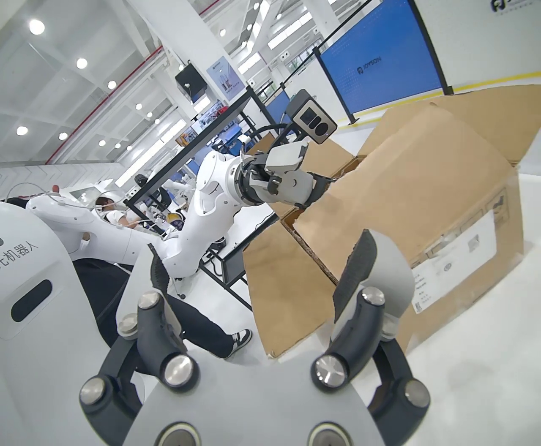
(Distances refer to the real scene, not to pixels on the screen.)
How far is it from the spot at pixel (121, 366) over to the spot at pixel (355, 148)? Answer in a sentence.
The spot at pixel (121, 366) and the spot at pixel (355, 148) sit about 2557 mm from each other.
Next: the spot at pixel (451, 353) or the spot at pixel (355, 148), which is closer to the camera? Answer in a sentence.
Of the spot at pixel (451, 353) and the spot at pixel (355, 148), the camera is closer to the spot at pixel (451, 353).
Quick sanity check: the spot at pixel (408, 22) more than 3400 mm out from the camera?
No.
Looking at this photo, what's the depth of the spot at pixel (483, 373)? Answer in a sentence.
From the viewpoint of this photo, the spot at pixel (483, 373) is 219 mm away.
